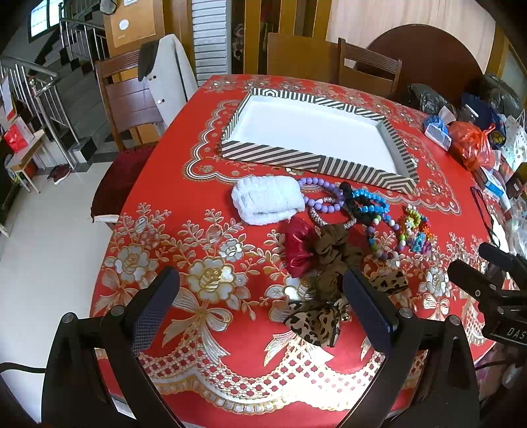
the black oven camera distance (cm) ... black oven not found
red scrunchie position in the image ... [298, 247]
